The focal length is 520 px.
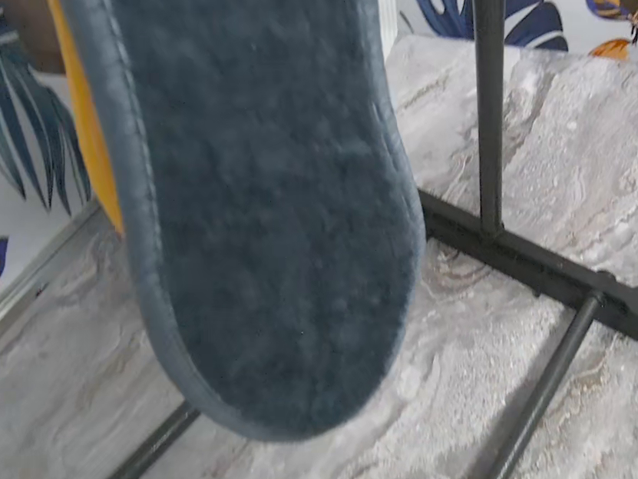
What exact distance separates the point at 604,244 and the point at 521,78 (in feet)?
0.800

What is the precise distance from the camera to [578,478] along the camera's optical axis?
270 mm

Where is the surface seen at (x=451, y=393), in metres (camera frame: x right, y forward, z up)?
(0.088, 0.329, -0.096)

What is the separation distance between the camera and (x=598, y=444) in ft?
0.915

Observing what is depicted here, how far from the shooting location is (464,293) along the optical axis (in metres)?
0.378

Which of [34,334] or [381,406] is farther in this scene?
[34,334]

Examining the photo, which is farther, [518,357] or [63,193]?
[63,193]

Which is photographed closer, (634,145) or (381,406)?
(381,406)

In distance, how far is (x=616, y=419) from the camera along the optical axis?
285mm

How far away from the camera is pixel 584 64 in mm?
540

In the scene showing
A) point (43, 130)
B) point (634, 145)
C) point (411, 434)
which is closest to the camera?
point (411, 434)

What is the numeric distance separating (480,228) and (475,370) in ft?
0.352

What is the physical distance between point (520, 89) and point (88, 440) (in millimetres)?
476

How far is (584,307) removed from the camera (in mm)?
320

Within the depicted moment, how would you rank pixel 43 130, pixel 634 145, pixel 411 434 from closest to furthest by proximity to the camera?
pixel 411 434
pixel 634 145
pixel 43 130

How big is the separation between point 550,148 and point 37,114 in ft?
1.436

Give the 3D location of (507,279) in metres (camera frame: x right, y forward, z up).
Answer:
(0.144, 0.377, -0.028)

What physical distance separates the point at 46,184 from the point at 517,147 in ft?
1.355

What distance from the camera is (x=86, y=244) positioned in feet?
1.666

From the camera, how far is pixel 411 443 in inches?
12.38

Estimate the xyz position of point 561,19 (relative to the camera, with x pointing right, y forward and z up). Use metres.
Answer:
(0.303, 0.609, 0.263)

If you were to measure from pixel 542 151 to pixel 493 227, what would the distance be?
0.473 feet

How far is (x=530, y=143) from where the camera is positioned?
0.474 meters
